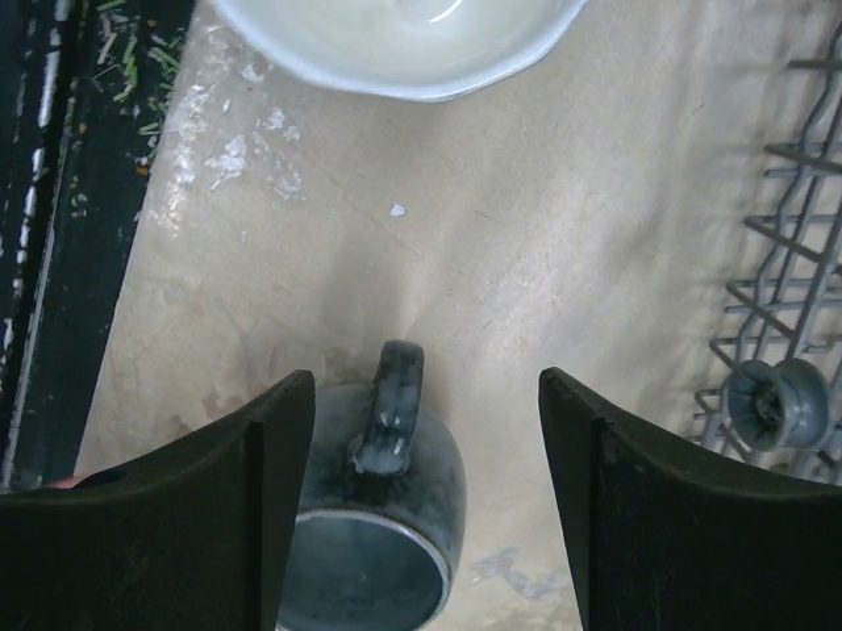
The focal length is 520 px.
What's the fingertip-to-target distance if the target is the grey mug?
120mm

